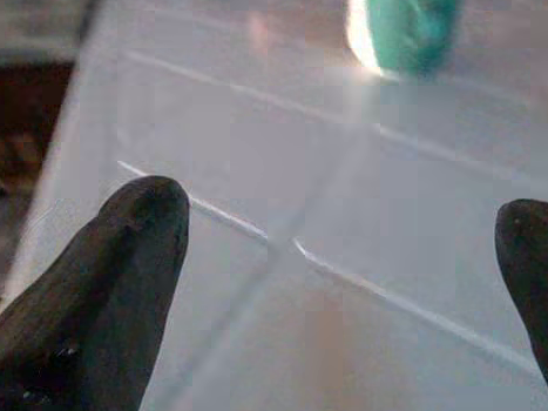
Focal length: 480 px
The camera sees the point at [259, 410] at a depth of 5 inches.
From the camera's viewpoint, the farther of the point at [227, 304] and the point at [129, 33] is the point at [129, 33].
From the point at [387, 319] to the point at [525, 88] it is 9 inches.
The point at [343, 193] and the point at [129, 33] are 11 inches apart.
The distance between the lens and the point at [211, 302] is 6 inches.
